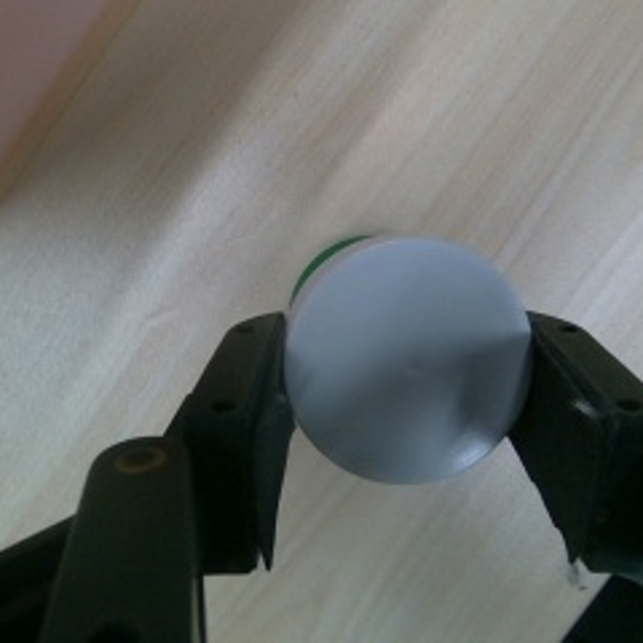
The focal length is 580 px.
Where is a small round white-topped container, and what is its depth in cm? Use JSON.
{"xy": [408, 360], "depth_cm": 9.1}
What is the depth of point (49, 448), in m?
0.143
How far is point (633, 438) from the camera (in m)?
0.072
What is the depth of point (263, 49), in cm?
13.6
